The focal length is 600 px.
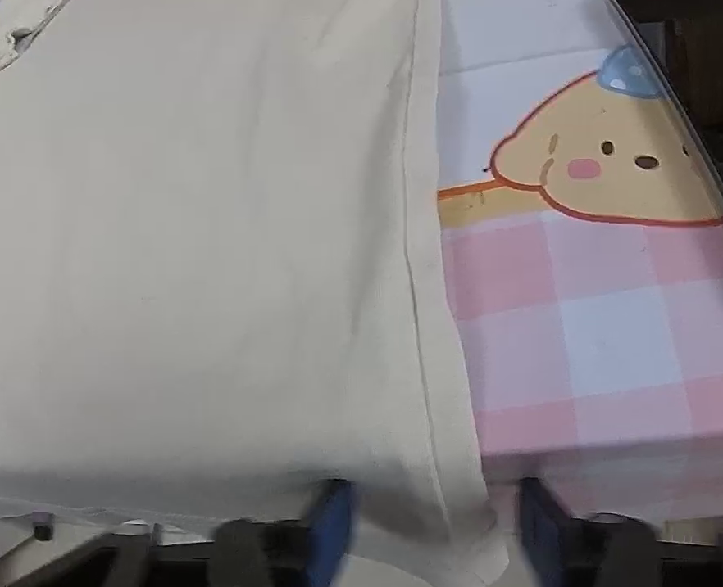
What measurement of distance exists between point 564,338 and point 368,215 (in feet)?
0.230

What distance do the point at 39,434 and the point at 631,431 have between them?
18.7cm

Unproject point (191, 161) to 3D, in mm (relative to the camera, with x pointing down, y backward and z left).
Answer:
(-52, -232, 67)

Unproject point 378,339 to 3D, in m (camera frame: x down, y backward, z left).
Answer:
(0.012, -0.160, -0.004)

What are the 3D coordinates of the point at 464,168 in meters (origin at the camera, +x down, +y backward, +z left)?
(-0.039, -0.183, -0.031)

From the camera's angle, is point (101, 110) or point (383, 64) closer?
point (383, 64)

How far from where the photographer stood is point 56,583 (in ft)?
0.238

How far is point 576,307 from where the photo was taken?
0.477 feet

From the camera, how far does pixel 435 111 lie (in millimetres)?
199

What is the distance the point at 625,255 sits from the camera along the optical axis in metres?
0.148

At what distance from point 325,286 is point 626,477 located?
0.097 meters

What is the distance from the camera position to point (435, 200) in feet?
0.575

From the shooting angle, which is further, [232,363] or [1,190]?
[1,190]

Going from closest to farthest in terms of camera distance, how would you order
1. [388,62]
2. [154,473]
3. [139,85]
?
[154,473]
[388,62]
[139,85]

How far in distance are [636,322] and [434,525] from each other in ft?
0.232

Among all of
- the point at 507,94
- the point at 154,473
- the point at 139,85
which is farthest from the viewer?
the point at 139,85

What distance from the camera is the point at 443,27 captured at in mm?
227

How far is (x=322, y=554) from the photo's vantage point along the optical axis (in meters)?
0.095

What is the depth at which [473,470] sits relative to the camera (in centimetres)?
13.6

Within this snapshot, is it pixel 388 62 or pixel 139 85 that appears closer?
pixel 388 62

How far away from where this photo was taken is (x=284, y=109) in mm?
228

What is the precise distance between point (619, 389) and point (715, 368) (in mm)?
24

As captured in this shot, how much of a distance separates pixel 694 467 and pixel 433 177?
0.360ft
